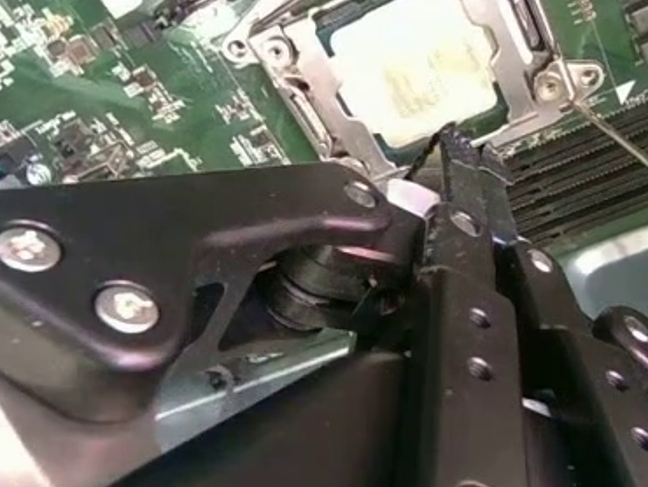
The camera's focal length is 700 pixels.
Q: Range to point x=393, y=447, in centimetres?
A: 7.4
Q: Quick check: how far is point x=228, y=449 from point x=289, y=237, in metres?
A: 0.039
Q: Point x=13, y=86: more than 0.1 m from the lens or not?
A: Yes
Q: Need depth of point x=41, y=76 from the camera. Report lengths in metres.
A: 0.230
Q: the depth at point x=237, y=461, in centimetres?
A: 6.5
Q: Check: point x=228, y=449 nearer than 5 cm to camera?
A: No
